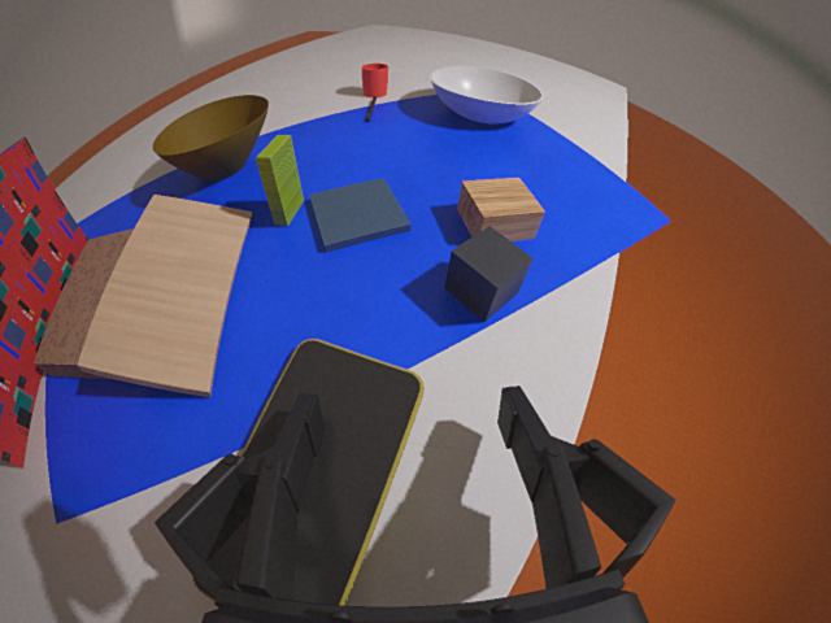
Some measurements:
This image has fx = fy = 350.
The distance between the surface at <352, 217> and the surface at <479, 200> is 3.3 inches.
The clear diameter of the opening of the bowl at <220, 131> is 4.2 inches.
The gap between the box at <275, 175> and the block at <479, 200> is 4.5 inches.
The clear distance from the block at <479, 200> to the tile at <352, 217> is 1.5 inches.
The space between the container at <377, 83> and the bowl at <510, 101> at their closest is 2.2 inches.
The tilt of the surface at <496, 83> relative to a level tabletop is 58°.
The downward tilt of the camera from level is 56°.
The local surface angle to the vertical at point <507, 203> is 90°.
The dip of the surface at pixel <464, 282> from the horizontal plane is 90°.
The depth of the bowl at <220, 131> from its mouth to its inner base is 1.9 inches.
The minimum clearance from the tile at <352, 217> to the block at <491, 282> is 1.9 inches.
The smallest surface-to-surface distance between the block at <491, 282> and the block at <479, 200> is 0.6 inches.
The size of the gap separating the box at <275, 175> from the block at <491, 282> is 4.6 inches.
